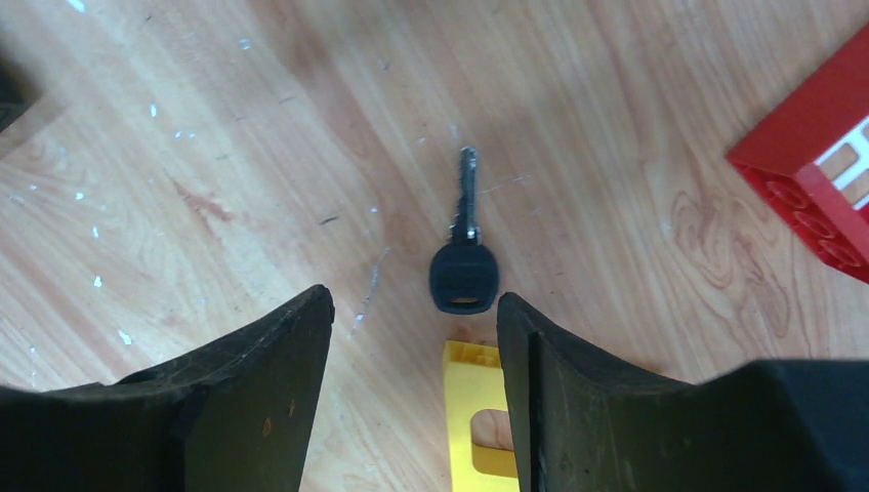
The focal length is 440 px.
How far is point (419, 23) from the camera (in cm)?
14.1
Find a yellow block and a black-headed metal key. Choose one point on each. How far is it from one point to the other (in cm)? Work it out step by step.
Yellow block: at (484, 465), depth ≈ 19.2 cm
Black-headed metal key: at (462, 272), depth ≈ 16.5 cm
Difference in the image plane ≈ 8.8 cm
Depth difference = 19.2 - 16.5 = 2.7 cm
Total distance = sqrt(difference in the image plane^2 + depth difference^2) = sqrt(8.8^2 + 2.7^2) = 9.2 cm
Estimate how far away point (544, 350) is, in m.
0.09
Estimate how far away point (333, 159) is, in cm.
15.7
